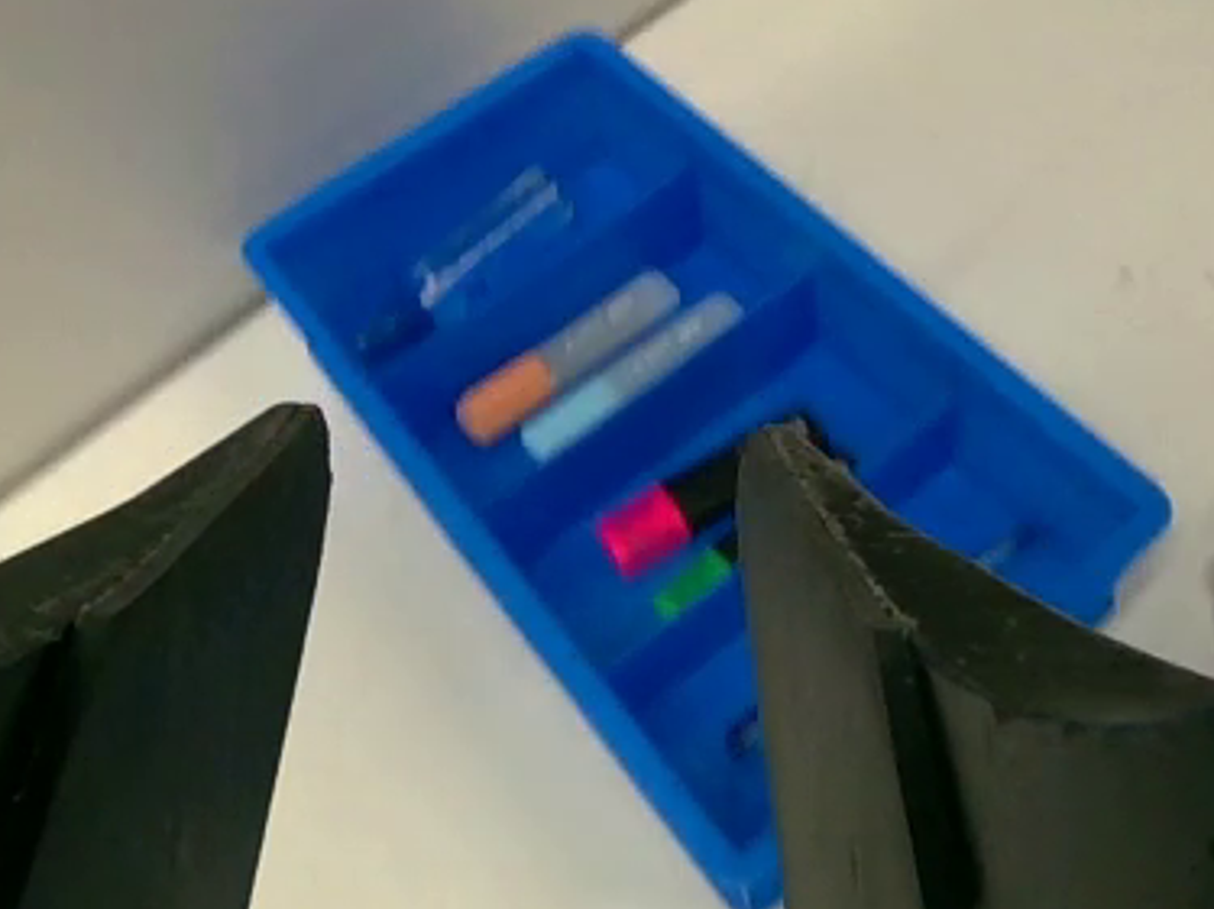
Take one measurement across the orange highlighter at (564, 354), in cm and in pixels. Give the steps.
Physical size ≈ 11.9 cm
Opposite edges: (465, 428), (668, 278)
Size in pixels = sqrt((668 - 465)^2 + (428 - 278)^2) = 252 px
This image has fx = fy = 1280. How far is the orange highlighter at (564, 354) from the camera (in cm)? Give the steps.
Depth = focal length * physical size / size in pixels = 1280 * 11.9 / 252 = 60.4 cm
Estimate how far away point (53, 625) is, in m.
0.082
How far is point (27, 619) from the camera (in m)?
0.084
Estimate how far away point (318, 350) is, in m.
0.525
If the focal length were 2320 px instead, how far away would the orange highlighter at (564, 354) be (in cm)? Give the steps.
Depth = focal length * physical size / size in pixels = 2320 * 11.9 / 252 = 109.6 cm
